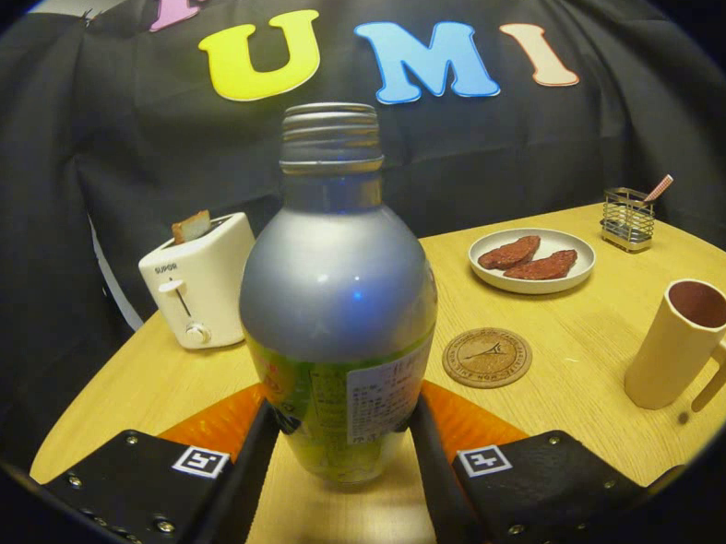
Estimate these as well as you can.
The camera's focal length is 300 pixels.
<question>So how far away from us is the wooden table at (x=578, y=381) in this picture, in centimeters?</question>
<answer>20.0cm</answer>
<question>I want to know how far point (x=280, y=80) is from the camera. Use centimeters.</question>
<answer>53.6cm</answer>
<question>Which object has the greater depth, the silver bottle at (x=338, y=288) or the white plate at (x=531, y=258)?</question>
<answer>The white plate</answer>
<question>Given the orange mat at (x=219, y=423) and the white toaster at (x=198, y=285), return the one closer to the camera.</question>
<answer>The orange mat</answer>
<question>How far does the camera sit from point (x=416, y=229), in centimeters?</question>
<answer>70.7cm</answer>
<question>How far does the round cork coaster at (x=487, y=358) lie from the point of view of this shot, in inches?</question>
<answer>10.3in</answer>
